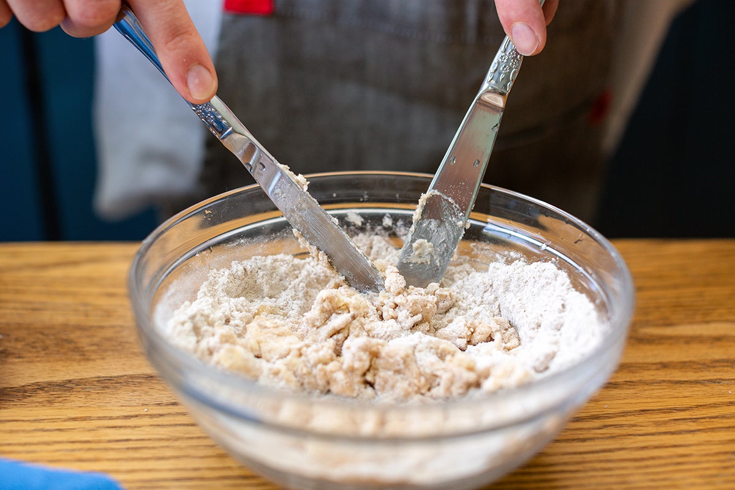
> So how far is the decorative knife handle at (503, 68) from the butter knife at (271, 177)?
4.8in
